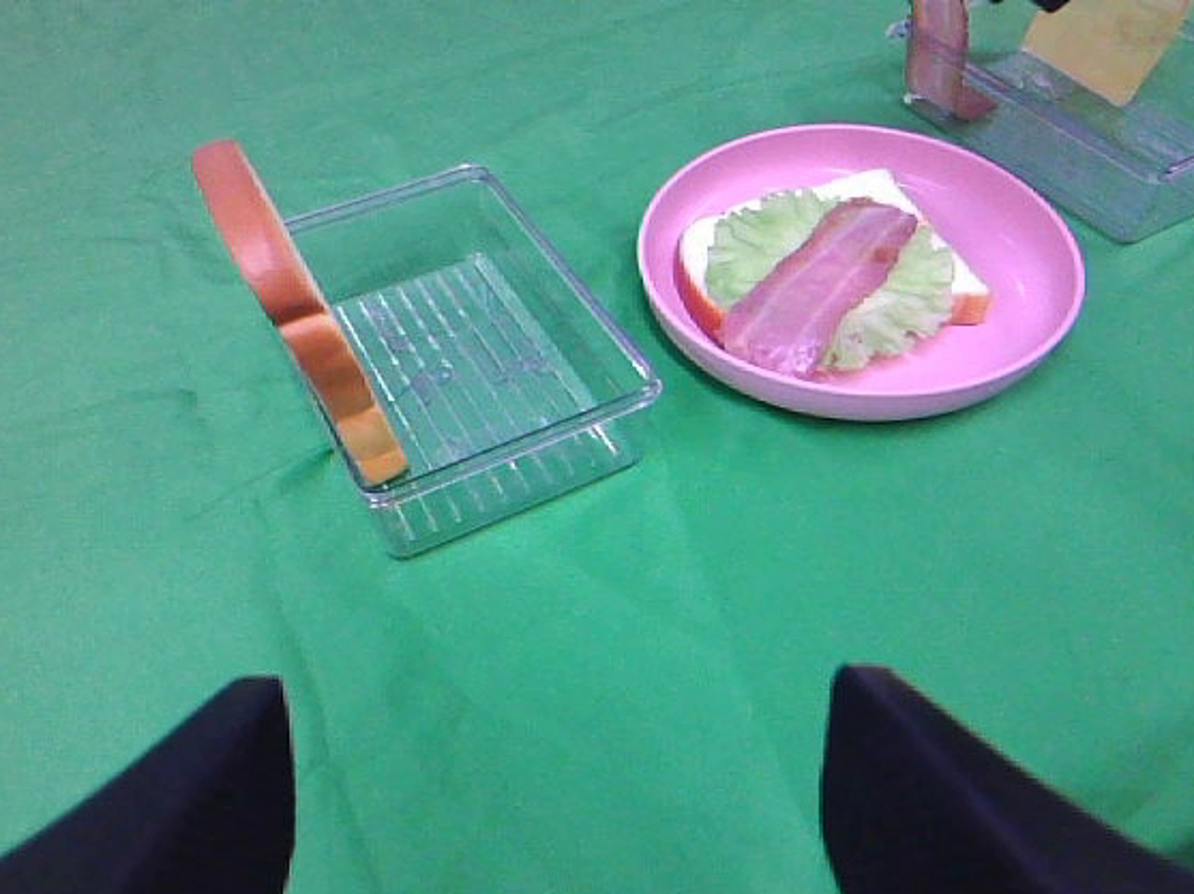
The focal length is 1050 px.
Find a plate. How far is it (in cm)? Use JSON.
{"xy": [997, 224], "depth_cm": 54.9}
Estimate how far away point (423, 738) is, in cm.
39.0
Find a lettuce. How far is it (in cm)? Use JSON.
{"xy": [912, 305], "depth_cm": 49.4}
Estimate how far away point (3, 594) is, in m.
0.442
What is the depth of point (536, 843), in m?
0.364
